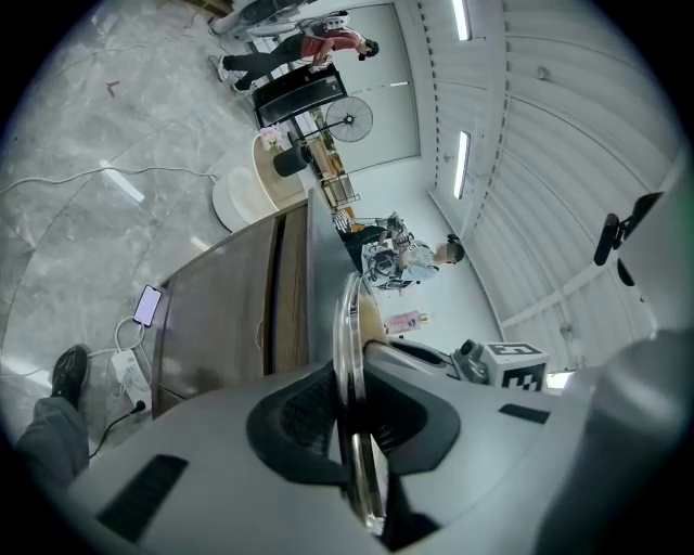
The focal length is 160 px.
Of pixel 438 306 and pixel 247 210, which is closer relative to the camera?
pixel 247 210

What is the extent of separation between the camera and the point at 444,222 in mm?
3476

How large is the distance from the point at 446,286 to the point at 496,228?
4.524 ft

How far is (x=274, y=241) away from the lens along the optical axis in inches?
11.77

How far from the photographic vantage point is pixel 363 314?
0.19m

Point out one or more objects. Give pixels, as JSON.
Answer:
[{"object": "lid", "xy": [352, 435]}]

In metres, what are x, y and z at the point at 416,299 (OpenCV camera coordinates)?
(1.326, 0.362, 2.953)

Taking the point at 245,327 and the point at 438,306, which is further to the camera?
the point at 438,306

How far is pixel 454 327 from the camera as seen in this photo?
257.1 cm

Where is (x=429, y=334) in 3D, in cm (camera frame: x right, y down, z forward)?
(147.7, 95.8, 266.0)

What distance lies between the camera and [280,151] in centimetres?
77.3

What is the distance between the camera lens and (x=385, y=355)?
0.543 feet

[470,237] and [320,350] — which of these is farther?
[470,237]

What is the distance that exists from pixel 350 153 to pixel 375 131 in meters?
0.76

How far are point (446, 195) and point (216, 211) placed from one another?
14.926ft

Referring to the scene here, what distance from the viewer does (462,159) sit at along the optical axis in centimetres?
183.8

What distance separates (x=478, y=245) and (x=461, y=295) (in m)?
1.09

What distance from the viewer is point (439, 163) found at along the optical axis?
3.16 m
